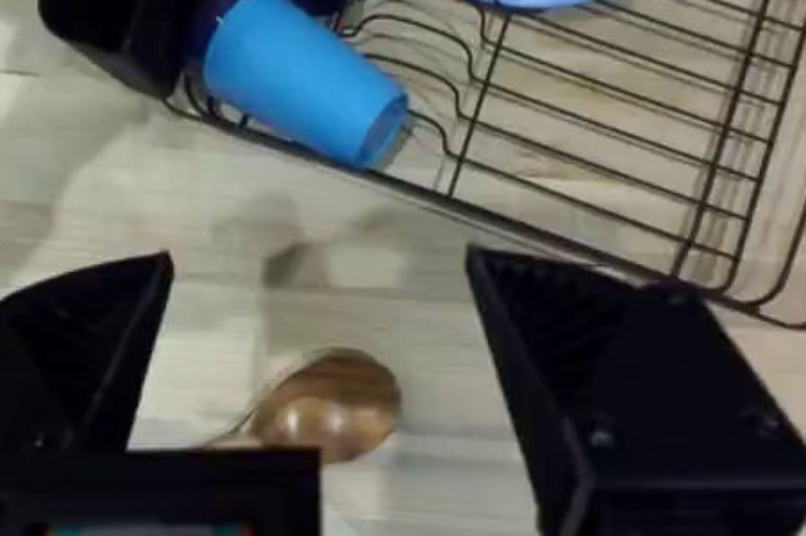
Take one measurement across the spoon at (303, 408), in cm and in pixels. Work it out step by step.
True span ≈ 6.3 cm
Edges: (282, 377), (339, 461)
Span in the image = √((339 - 282)² + (461 - 377)²) = 102 px
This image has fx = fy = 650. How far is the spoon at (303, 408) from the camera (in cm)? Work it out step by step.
Distance = focal length · true span / span in the image = 650 · 6.3 / 102 = 40.1 cm
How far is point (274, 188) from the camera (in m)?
0.45
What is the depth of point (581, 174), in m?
0.45
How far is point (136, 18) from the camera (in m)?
0.33
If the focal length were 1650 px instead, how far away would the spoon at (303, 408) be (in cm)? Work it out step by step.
Distance = focal length · true span / span in the image = 1650 · 6.3 / 102 = 101.9 cm
